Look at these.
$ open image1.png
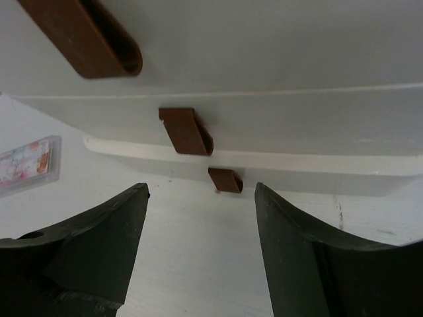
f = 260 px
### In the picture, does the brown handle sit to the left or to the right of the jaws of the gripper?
Left.

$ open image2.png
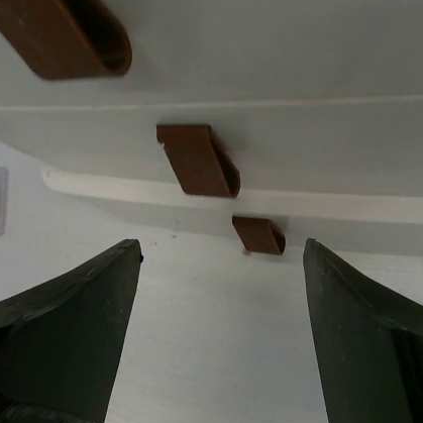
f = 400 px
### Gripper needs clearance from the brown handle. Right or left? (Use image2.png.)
Right.

